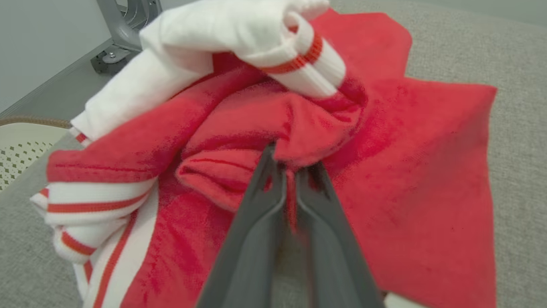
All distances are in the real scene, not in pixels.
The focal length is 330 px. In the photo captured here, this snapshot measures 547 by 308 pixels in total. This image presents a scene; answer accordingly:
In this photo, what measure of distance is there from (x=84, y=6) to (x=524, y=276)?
85.3cm

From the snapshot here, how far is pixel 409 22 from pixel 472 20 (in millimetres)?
57

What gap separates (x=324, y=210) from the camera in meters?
0.079

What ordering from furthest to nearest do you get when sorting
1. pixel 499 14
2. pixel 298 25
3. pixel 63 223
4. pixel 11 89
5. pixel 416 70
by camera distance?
pixel 11 89 → pixel 499 14 → pixel 416 70 → pixel 63 223 → pixel 298 25

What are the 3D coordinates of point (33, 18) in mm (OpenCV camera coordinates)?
(-462, -260, 606)

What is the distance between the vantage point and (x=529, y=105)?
194mm

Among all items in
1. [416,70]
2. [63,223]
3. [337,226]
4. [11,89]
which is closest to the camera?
[337,226]

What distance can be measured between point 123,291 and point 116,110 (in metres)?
0.073

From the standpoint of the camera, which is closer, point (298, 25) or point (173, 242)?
point (298, 25)

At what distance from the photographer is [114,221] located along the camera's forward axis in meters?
0.133

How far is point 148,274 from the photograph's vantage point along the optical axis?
13.2cm

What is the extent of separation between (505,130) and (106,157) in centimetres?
20.3

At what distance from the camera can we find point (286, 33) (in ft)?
0.310

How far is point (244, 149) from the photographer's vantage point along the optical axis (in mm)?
116

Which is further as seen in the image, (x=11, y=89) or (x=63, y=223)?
(x=11, y=89)

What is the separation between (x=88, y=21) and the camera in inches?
28.19

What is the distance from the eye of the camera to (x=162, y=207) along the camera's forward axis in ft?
0.470

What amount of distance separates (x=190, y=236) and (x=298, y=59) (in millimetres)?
83

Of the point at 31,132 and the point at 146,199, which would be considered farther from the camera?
the point at 31,132

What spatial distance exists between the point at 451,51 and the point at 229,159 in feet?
0.685

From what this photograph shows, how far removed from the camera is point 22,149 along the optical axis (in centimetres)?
55.0

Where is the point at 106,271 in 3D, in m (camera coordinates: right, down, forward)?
(-0.067, 0.047, 0.134)

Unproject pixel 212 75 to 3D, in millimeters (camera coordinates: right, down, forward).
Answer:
(-25, -32, 131)
